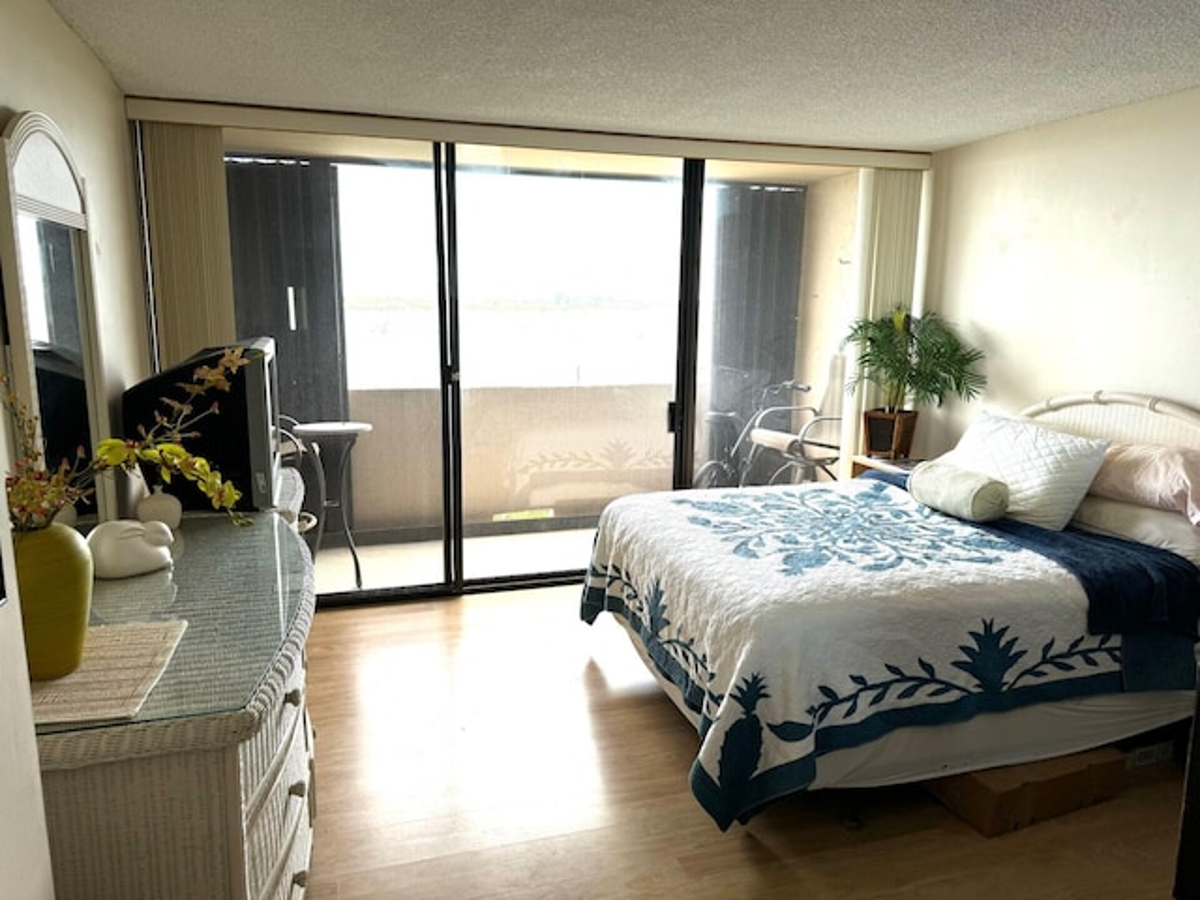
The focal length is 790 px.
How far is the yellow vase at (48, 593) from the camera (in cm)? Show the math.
Edge pixels: (50, 524), (63, 677)
True size ≈ 26.4 cm
Size in the image = √((63 - 50)² + (677 - 524)²) = 154 px
Depth = focal length × true size / size in the image = 790 × 26.4 / 154 = 135.4 cm
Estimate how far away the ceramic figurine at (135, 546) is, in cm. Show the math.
Edge pixels: (86, 539), (174, 539)
True size ≈ 21.2 cm
Size in the image = 174 - 86 = 88 px
Depth = focal length × true size / size in the image = 790 × 21.2 / 88 = 190.3 cm
